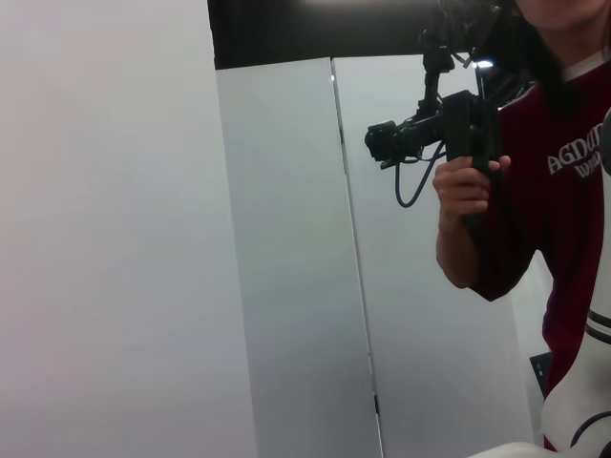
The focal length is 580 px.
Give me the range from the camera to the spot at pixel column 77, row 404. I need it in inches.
It's about 29.8 in away.
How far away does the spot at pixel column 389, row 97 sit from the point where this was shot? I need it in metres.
The camera is 1.533 m from the spot at pixel column 389, row 97.
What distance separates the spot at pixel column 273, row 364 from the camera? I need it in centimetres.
Roughly 138.0 cm from the viewpoint.
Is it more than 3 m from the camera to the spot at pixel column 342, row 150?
No.
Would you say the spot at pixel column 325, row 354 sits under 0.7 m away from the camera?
No.
